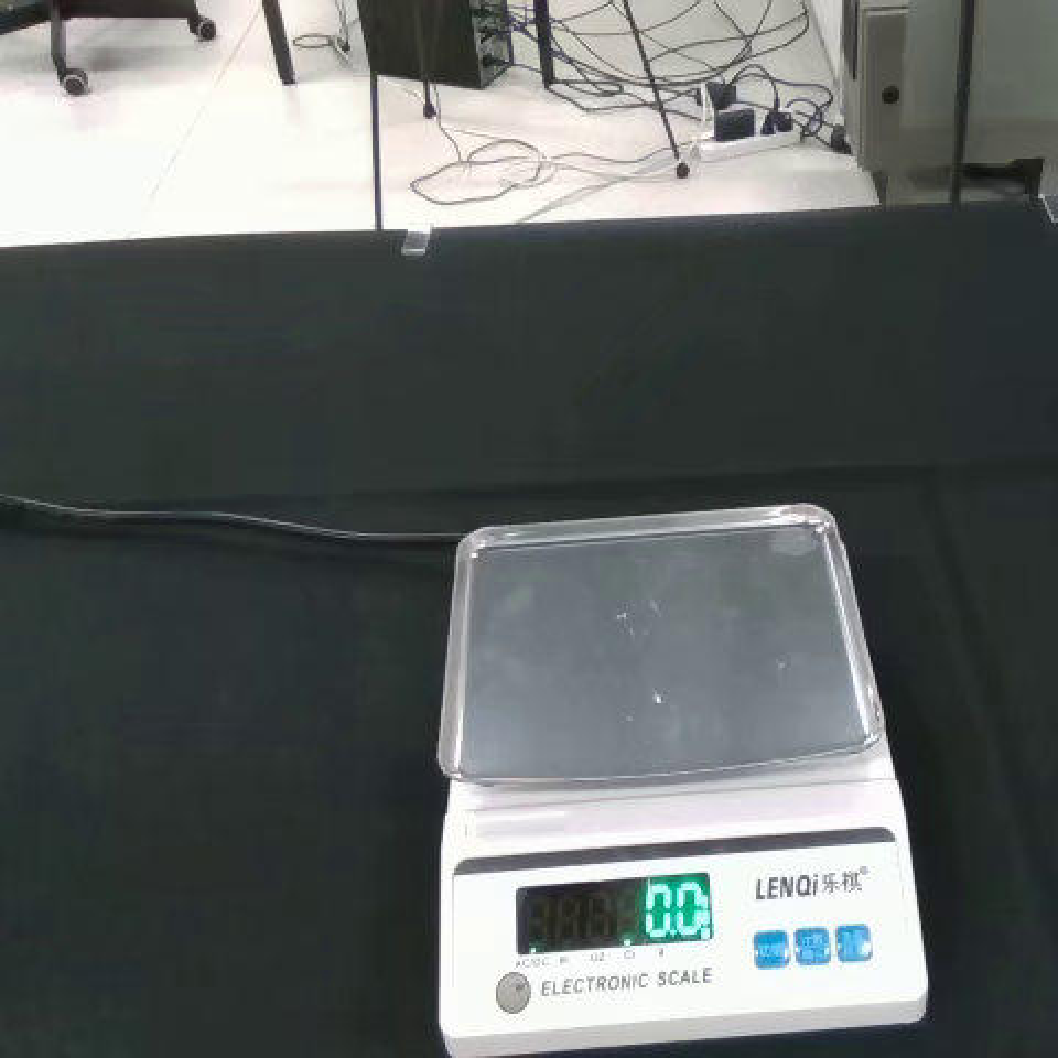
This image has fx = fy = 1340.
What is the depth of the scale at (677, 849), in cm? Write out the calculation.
Real span ≈ 18.0 cm
Edge pixels: (450, 795), (890, 760)
Span in pixels = √((890 − 450)² + (795 − 760)²) = 441 px
Depth = focal length × real span ÷ span in pixels = 1340 × 18.0 ÷ 441 = 54.7 cm
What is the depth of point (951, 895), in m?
0.580
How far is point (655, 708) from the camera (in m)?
0.570
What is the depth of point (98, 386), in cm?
87.3
